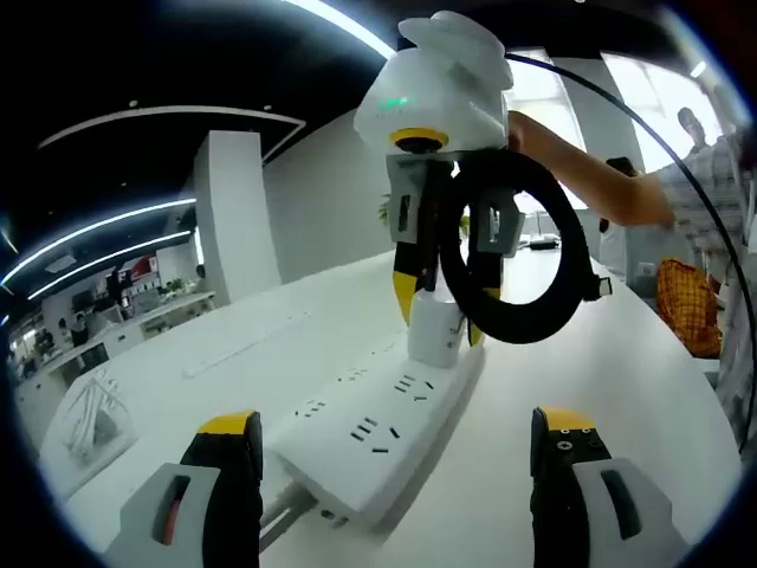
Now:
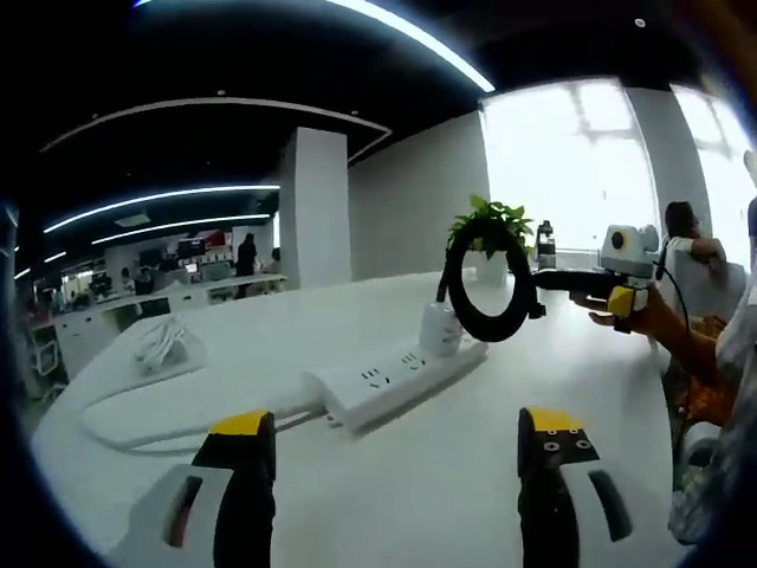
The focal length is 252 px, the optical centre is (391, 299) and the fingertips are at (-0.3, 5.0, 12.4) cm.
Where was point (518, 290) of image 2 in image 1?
[565, 258]
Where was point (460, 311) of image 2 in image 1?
[466, 302]
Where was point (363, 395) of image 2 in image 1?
[369, 479]
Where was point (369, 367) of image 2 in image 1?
[357, 416]
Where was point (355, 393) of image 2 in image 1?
[355, 479]
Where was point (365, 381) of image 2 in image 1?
[362, 446]
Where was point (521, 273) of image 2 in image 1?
[570, 229]
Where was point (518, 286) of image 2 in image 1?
[566, 252]
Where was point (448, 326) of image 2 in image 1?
[454, 323]
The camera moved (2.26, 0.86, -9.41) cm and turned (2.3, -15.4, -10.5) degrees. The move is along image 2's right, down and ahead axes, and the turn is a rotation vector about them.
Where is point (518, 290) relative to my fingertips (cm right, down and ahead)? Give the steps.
In image 1: (565, 258)
Lens distortion: too large to triangulate
Depth by eye ≈ 16.3 cm
Right of the camera ≈ 9.1 cm
Down from the camera ≈ -0.6 cm
From the fingertips = (right, down, depth) − fingertips = (9.1, -0.6, 16.3) − (-0.3, 5.0, 12.4) = (9.4, -5.6, 3.9) cm
Between the fingers? no
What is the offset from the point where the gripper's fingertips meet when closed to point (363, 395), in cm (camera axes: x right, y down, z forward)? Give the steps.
In image 1: (369, 479)
Lens distortion: too large to triangulate
Depth by eye ≈ 18.7 cm
Right of the camera ≈ -2.2 cm
Down from the camera ≈ 7.6 cm
From the fingertips = (right, down, depth) − fingertips = (-2.2, 7.6, 18.7) − (-0.3, 5.0, 12.4) = (-1.9, 2.6, 6.3) cm
Between the fingers? no
